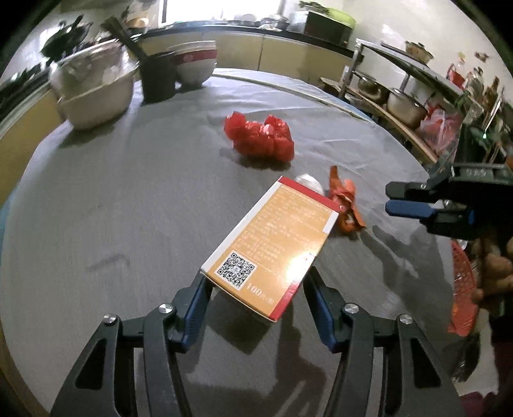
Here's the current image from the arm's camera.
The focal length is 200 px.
A gripper closing on the orange cardboard box at (260, 264) needs an opening of about 0.043 meters.
The segment joining the red plastic bag at (269, 139) and the orange cardboard box at (260, 264) has a length of 0.159 meters.
